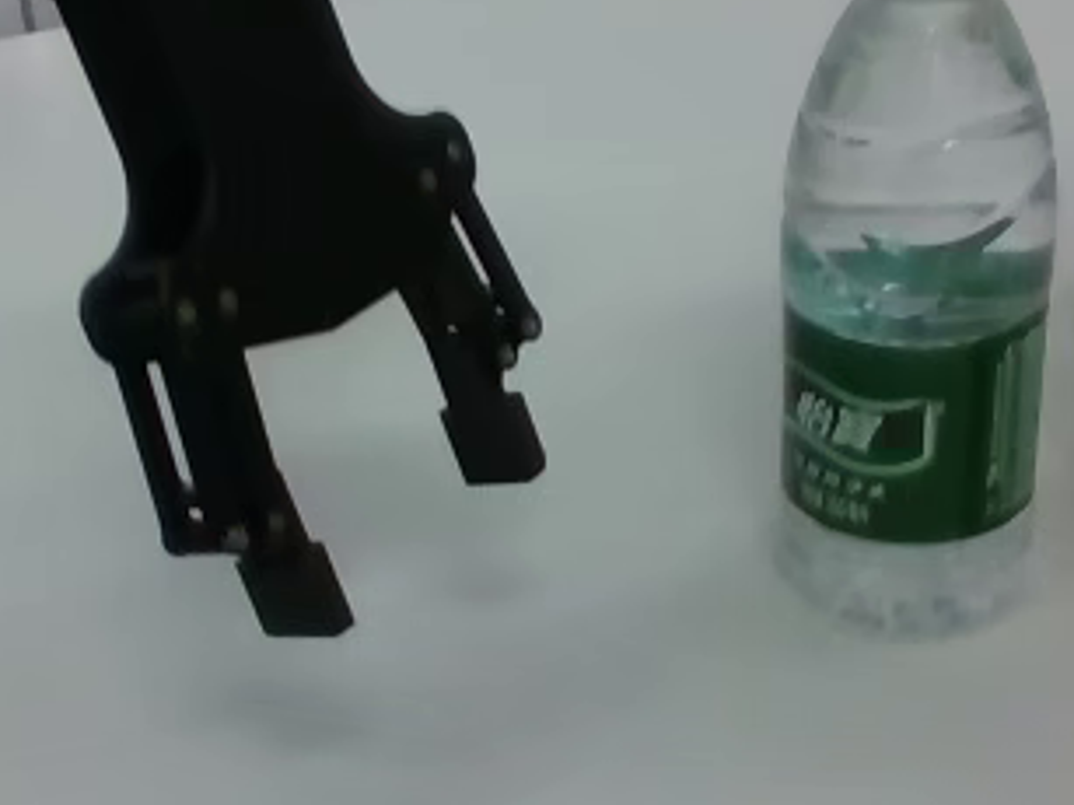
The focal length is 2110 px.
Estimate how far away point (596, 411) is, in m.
0.610
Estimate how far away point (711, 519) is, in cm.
55.9
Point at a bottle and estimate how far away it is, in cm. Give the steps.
Position in the image: (918, 183)
Edges: (785, 243), (1051, 243)
Size in pixels = 1051 - 785 = 266 px
Physical size ~ 5.7 cm
Depth = focal length * physical size / size in pixels = 2110 * 5.7 / 266 = 45.2 cm
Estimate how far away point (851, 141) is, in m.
0.458
